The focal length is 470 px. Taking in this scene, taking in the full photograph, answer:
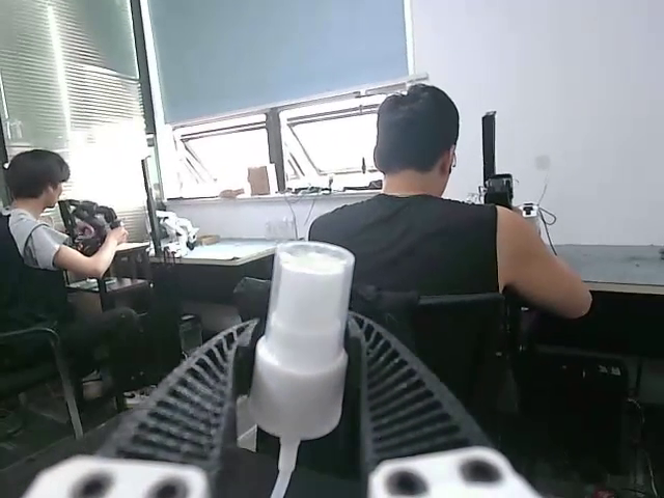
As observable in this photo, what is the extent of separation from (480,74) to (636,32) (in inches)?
21.22

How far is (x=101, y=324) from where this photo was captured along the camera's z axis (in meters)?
1.76

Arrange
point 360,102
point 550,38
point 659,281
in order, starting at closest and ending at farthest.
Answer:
point 659,281
point 550,38
point 360,102

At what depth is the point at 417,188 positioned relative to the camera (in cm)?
85.4

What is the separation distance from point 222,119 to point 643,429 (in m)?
2.48

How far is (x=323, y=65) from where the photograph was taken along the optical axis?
94.14 inches

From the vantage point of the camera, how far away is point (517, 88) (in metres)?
1.86

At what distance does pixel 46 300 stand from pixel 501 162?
5.939 feet

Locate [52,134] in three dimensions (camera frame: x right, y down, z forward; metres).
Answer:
(-1.535, -0.611, 2.650)

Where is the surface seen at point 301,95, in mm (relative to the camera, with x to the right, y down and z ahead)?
(-128, -778, 2486)

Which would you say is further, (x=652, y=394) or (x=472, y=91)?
(x=472, y=91)

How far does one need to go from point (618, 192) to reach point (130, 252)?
2.03 metres

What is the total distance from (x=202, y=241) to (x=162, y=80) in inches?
47.21

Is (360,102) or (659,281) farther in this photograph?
(360,102)

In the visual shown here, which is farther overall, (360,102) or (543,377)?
(360,102)

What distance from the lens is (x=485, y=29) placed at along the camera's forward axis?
1898mm

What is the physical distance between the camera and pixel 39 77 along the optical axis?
2.59 metres

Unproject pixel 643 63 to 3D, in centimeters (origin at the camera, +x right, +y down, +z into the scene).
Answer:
(109.5, -61.7, 161.4)

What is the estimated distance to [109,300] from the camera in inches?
74.96

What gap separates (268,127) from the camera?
2635 mm

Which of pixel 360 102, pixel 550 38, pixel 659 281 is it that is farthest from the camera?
pixel 360 102

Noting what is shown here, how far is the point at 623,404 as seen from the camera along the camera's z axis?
1357mm

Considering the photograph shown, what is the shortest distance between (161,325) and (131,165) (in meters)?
1.42
